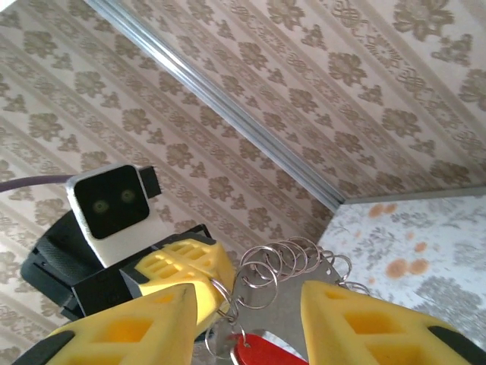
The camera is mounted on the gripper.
The planar move that aligns the end effector with the red key is 0.5 centimetres right and 5.2 centimetres down.
The approach-axis offset between the TCP and the red key is 1.8 centimetres.
